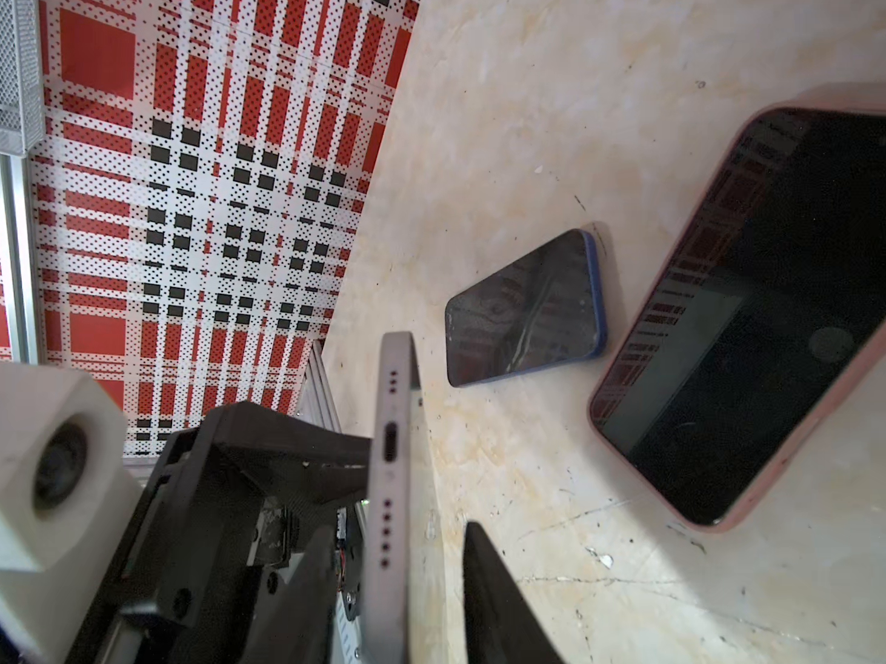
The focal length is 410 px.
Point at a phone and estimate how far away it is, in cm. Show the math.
Position in the image: (528, 320)
Opposite edges: (511, 263), (534, 368)
Apparent size = sqrt((534 - 511)^2 + (368 - 263)^2) = 107 px
True size: about 7.0 cm
Depth = focal length * true size / apparent size = 410 * 7.0 / 107 = 26.8 cm
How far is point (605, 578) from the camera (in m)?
0.206
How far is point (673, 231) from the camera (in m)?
0.195
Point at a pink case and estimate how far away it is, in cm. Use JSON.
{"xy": [876, 95], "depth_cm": 13.9}
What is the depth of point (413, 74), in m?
0.480
